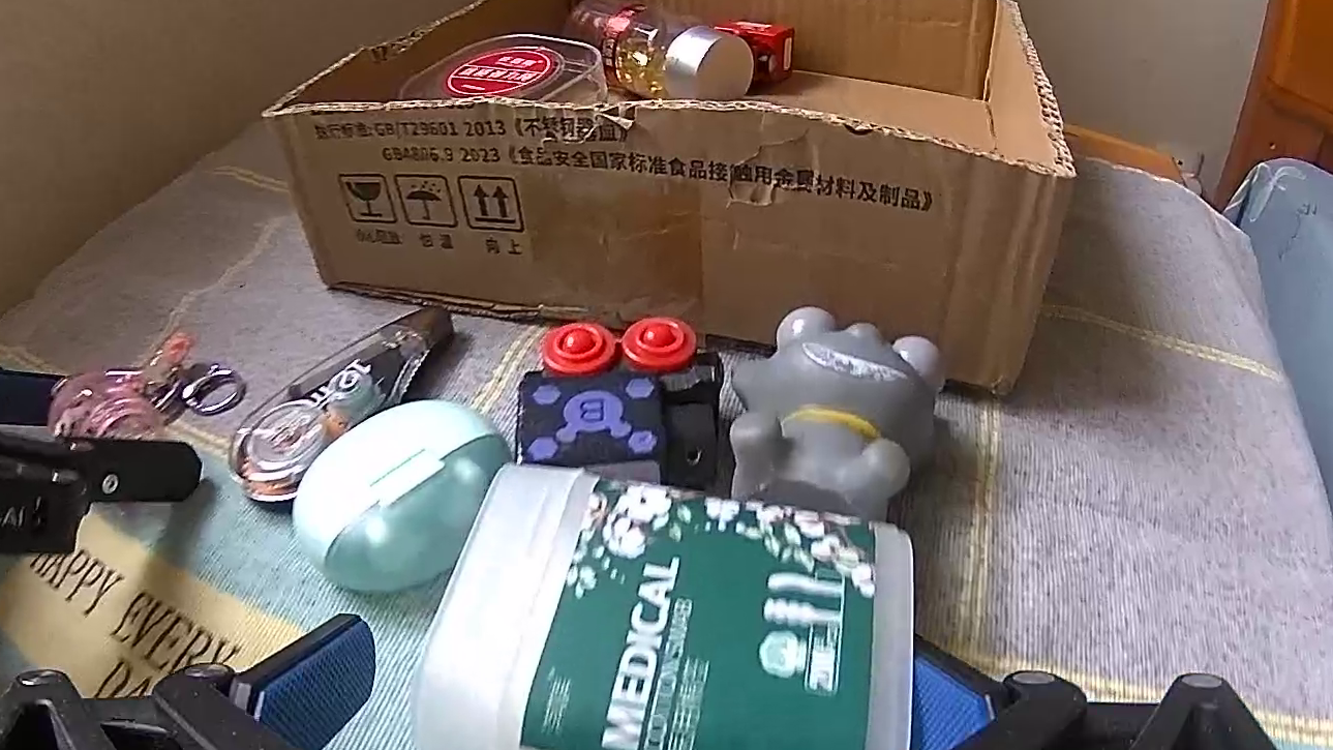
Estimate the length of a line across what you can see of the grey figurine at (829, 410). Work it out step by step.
Physical size ≈ 5.0 cm
Endpoints: (739, 396), (934, 427)
Size in pixels = √((934 − 739)² + (427 − 396)²) = 197 px
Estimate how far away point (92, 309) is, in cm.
29.5
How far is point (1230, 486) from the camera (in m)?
0.19
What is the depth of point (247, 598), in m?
0.19
